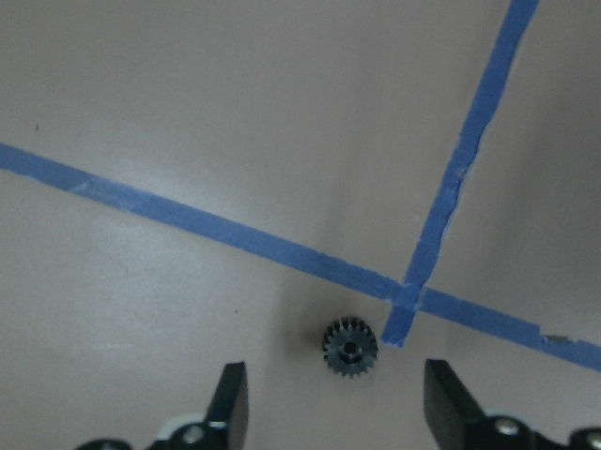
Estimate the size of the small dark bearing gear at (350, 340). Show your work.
Physical span ≈ 2.3 cm
Edge pixels: (350, 318), (350, 376)
Span in pixels = 376 - 318 = 58 px
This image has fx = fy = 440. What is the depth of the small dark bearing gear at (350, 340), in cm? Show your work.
Distance = focal length * physical span / span in pixels = 440 * 2.3 / 58 = 17.4 cm
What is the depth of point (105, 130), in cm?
17.5
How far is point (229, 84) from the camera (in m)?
0.172
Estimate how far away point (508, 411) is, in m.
0.117
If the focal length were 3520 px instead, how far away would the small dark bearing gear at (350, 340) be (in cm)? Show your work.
Distance = focal length * physical span / span in pixels = 3520 * 2.3 / 58 = 139.6 cm
